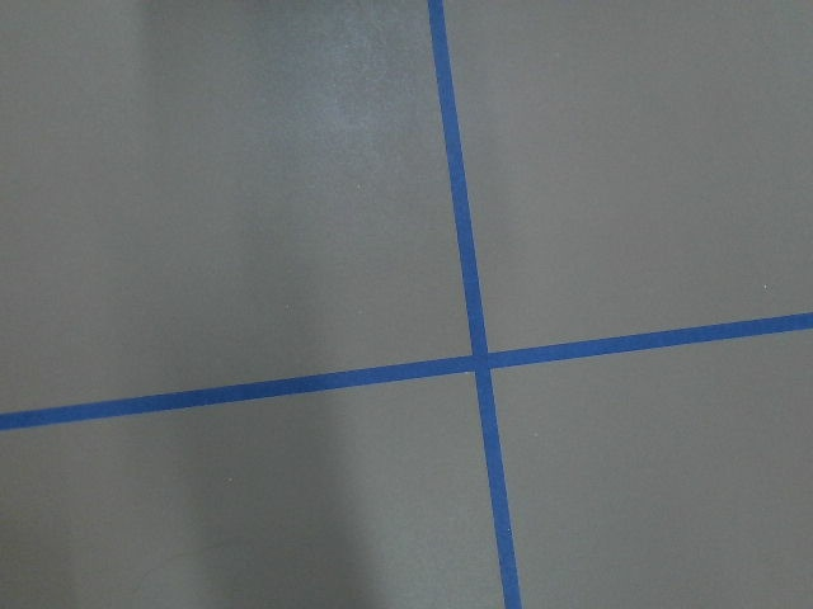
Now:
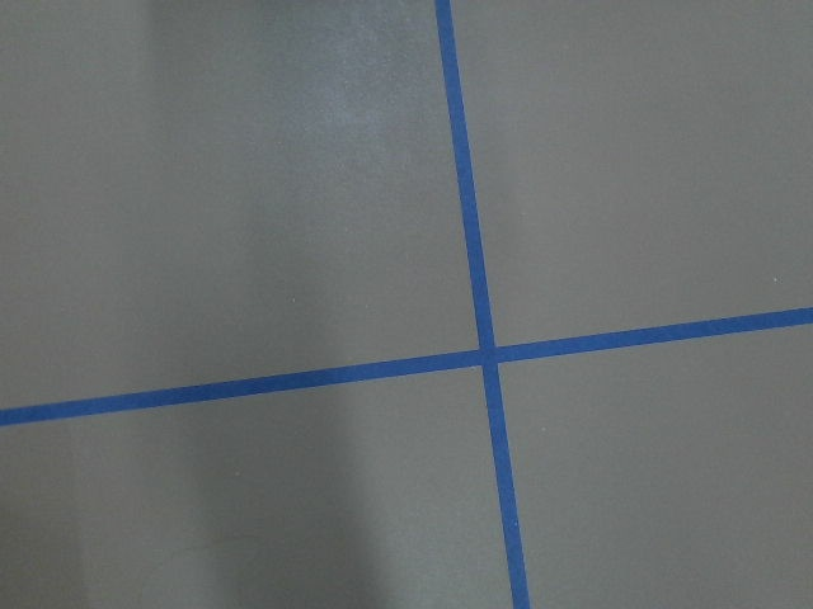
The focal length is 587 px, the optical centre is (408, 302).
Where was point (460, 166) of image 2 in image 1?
[453, 173]
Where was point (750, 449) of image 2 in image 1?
[740, 455]
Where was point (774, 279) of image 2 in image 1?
[764, 286]
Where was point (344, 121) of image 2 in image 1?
[338, 127]
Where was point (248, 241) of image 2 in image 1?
[241, 247]
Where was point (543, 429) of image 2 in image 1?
[535, 435]
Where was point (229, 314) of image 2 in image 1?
[222, 319]
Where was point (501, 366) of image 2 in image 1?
[493, 371]
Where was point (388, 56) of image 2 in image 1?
[381, 63]
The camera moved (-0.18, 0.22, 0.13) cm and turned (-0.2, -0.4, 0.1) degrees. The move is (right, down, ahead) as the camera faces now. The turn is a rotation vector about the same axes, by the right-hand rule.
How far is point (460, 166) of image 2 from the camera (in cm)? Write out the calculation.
Same point in image 1: (453, 173)
Lens distortion: small
Without the rotation = (453, 173) rotated by (0.2, 0.4, -0.1) degrees = (457, 171)
Shift in y = 171 - 166 = 5 px, too small to triangulate
Estimated depth ≈ 37.0 cm
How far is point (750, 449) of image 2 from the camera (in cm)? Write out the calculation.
Same point in image 1: (740, 455)
Lens distortion: small
Without the rotation = (740, 455) rotated by (0.2, 0.4, -0.1) degrees = (745, 453)
Shift in x = 745 - 750 = -5 px, too small to triangulate
Estimated depth ≈ 35.9 cm
